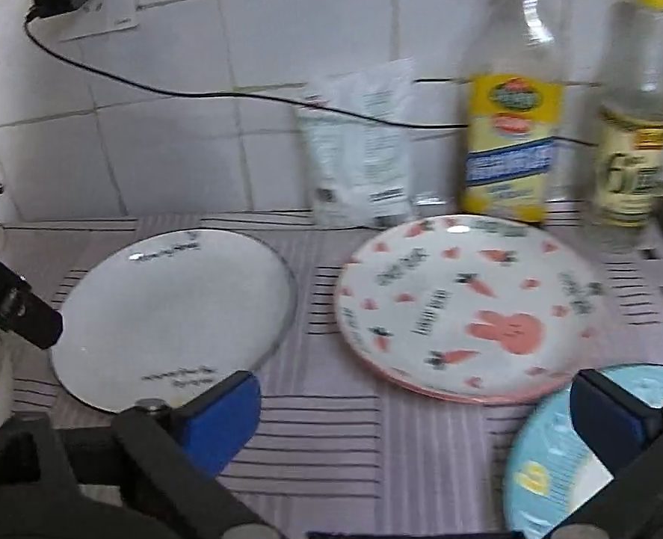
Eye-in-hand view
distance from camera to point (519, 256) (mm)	444
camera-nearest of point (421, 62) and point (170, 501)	point (170, 501)
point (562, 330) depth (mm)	383
